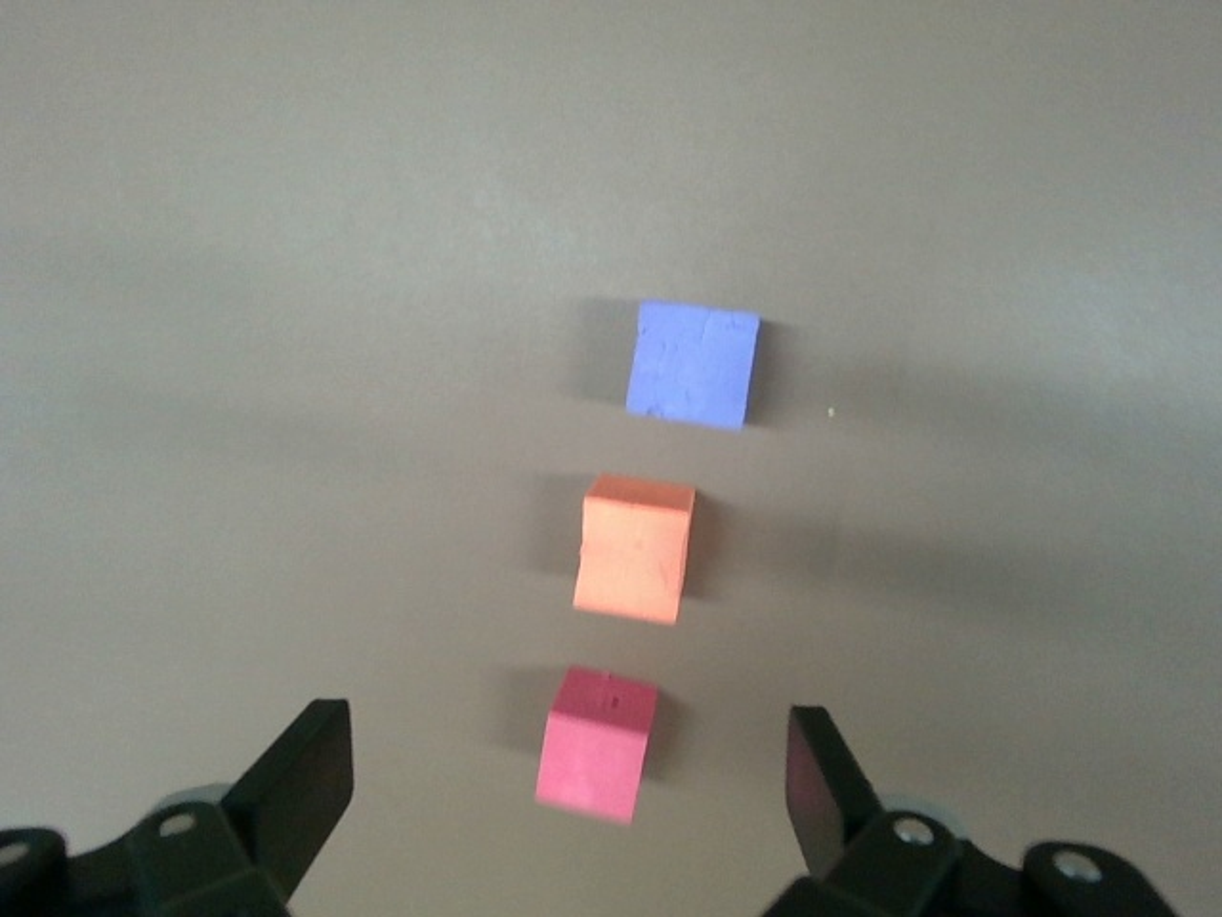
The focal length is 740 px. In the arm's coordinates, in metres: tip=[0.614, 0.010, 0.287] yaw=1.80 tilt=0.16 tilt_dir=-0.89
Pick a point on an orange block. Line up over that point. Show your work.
Orange block: at (634, 520)
Where the gripper would land: (660, 514)
Gap right in the picture ≈ -0.013 m
Gap up in the picture ≈ -0.003 m
Picture right, in the arm's axes = (cos(yaw), sin(yaw)) = (cos(1.80), sin(1.80)) = (-0.227, 0.974)
Picture up, in the arm's axes = (-sin(yaw), cos(yaw)) = (-0.974, -0.227)
Move = gap right * picture right + gap up * picture up = -0.013 * (-0.227, 0.974) + (-0.003) * (-0.974, -0.227) = (0.006, -0.012) m
New position = tip + move = (0.614, 0.010) + (0.006, -0.012) = (0.620, -0.002) m
Distance to move = sqrt(0.006^2 + (-0.012)^2) = 0.013 m
Lined up before the move (within 0.02 m)? 0.013 < 0.02, so yes
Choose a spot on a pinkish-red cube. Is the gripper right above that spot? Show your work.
Pinkish-red cube: at (600, 721)
Where the gripper would land: (660, 514)
Gap right in the picture ≈ -0.037 m
Gap up in the picture ≈ -0.129 m
Picture right, in the arm's axes = (cos(yaw), sin(yaw)) = (cos(1.80), sin(1.80)) = (-0.227, 0.974)
Picture up, in the arm's axes = (-sin(yaw), cos(yaw)) = (-0.974, -0.227)
Move = gap right * picture right + gap up * picture up = -0.037 * (-0.227, 0.974) + (-0.129) * (-0.974, -0.227) = (0.134, -0.007) m
New position = tip + move = (0.614, 0.010) + (0.134, -0.007) = (0.748, 0.003) m
Distance to move = sqrt(0.134^2 + (-0.007)^2) = 0.134 m
Lined up (within 0.02 m)? 0.134 >= 0.02, so no
